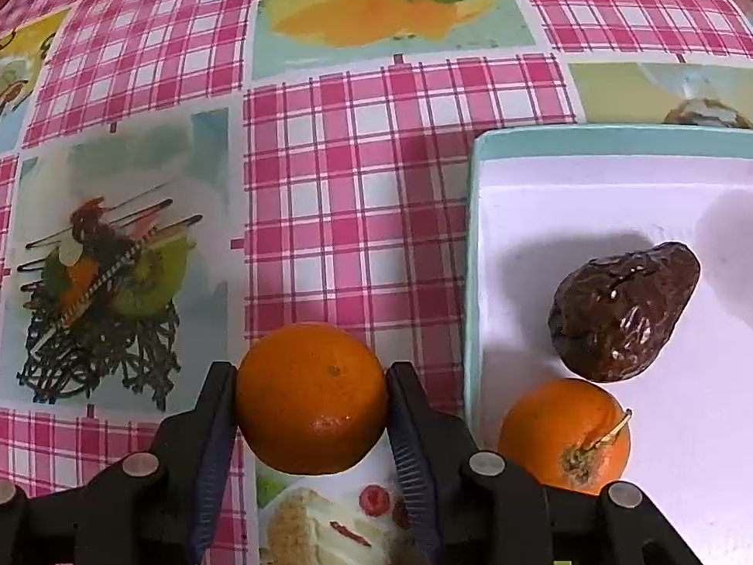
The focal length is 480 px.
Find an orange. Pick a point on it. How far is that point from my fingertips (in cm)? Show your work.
Where the fingertips would meet: at (310, 384), depth ~ 12.9 cm
Orange: at (311, 387), depth ~ 9.7 cm
Ahead = object depth - fingertip depth = 9.7 - 12.9 = -3.2 cm
Right of the fingertips ~ 0.0 cm
Down from the fingertips ~ -0.9 cm
Distance = sqrt(ahead**2 + right**2 + down**2) = sqrt((-3.2)**2 + 0.0**2 + (-0.9)**2) = 3.3 cm
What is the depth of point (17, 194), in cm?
20.2
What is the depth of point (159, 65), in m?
0.20
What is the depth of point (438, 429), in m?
0.09
